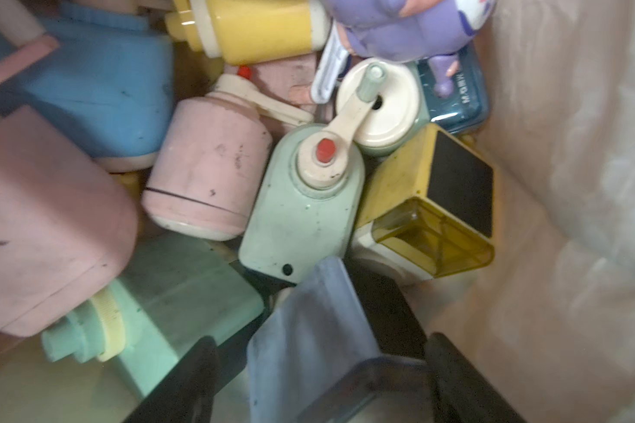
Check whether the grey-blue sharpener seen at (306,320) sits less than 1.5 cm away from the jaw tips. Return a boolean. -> False
